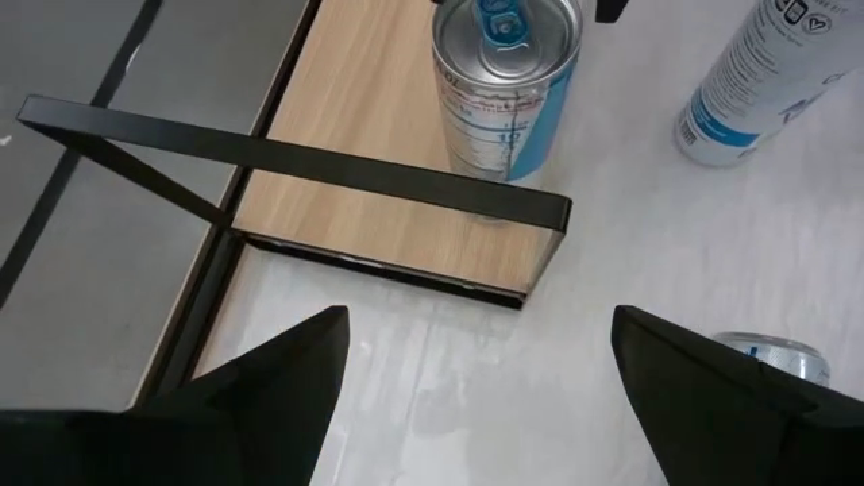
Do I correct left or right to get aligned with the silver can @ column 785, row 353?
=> right
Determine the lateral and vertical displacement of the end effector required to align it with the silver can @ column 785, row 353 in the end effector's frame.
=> 6.6 in to the right and 2.8 in down
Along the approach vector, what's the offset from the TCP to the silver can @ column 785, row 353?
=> approx. 3.7 in
